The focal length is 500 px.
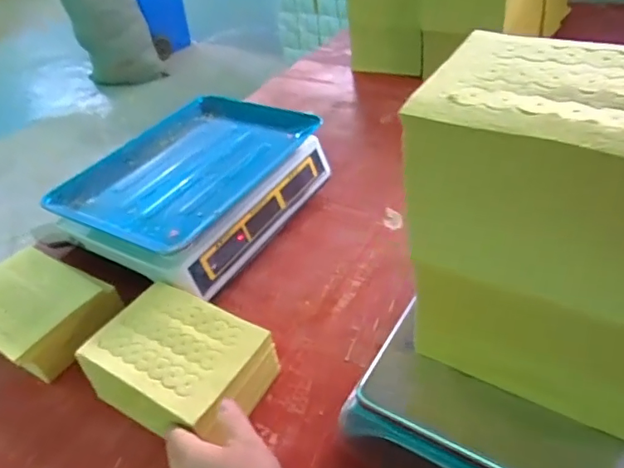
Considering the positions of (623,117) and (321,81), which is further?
(321,81)

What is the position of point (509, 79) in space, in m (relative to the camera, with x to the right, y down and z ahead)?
(0.114, -0.089, 0.289)

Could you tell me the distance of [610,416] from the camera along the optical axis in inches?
13.08

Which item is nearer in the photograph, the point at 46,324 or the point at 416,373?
the point at 416,373

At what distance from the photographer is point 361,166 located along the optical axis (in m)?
0.831

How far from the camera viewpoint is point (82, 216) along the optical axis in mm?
598

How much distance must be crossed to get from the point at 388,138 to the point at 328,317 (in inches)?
16.47

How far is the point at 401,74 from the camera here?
1.046 m

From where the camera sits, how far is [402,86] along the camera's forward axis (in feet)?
3.349

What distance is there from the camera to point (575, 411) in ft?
1.148

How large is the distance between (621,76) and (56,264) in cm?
60.6

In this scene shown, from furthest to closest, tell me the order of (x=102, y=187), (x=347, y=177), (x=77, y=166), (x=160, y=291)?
(x=77, y=166), (x=347, y=177), (x=102, y=187), (x=160, y=291)

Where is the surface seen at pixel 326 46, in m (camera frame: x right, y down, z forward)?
(0.034, -0.436, 1.171)

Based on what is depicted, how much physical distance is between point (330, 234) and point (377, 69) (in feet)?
1.669

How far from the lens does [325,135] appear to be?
863 millimetres

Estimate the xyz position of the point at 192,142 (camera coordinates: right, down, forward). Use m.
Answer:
(-0.175, -0.134, 0.735)

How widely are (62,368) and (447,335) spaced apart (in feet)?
1.374

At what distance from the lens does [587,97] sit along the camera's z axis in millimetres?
264

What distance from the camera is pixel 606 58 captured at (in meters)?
0.289

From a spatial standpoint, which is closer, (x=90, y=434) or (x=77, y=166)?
(x=90, y=434)

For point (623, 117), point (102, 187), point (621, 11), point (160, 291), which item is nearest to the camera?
point (623, 117)

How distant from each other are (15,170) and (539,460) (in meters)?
2.353

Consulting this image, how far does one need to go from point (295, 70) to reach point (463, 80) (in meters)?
0.844
